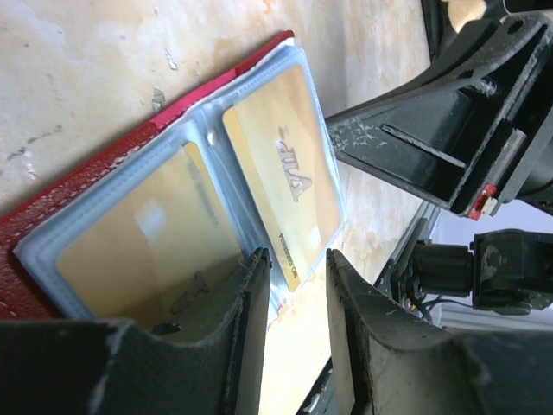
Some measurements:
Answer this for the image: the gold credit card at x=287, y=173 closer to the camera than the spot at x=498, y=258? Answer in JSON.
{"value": true}

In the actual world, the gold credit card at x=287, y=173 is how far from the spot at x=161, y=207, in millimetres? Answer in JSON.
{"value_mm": 63}

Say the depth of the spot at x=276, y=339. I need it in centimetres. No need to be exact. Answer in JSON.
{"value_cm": 18}

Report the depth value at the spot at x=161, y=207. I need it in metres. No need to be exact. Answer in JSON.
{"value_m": 0.11}

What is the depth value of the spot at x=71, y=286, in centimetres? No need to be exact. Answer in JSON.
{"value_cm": 9}

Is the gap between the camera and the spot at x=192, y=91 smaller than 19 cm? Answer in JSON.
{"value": true}

